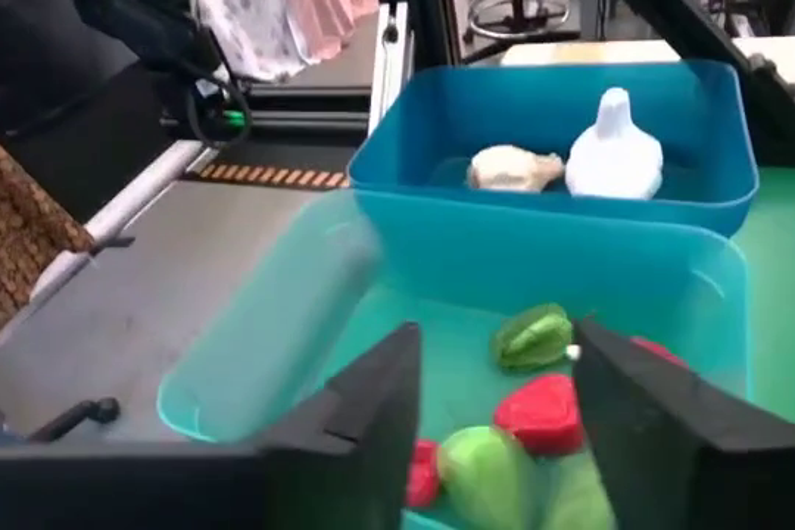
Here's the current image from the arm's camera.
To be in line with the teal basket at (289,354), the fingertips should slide 0.081 meters to the left.
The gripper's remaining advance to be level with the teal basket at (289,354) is 0.094 meters.
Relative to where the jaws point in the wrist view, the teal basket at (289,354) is 0.059 meters down.
